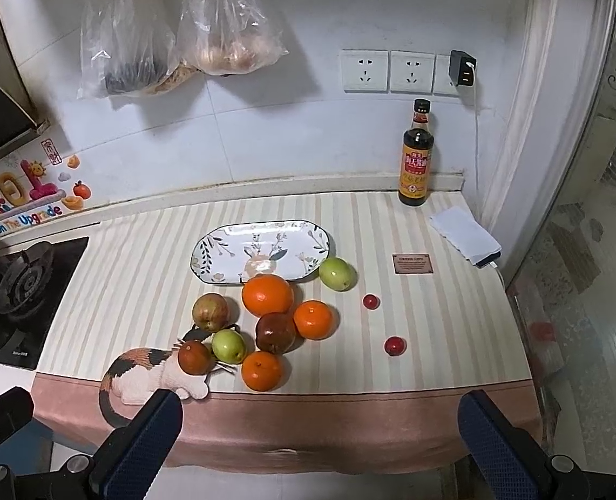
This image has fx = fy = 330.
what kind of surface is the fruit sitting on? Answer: a counter covered with a striped cloth
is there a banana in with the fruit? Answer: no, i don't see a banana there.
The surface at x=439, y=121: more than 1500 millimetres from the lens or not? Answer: Nope
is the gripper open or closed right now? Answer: it's open
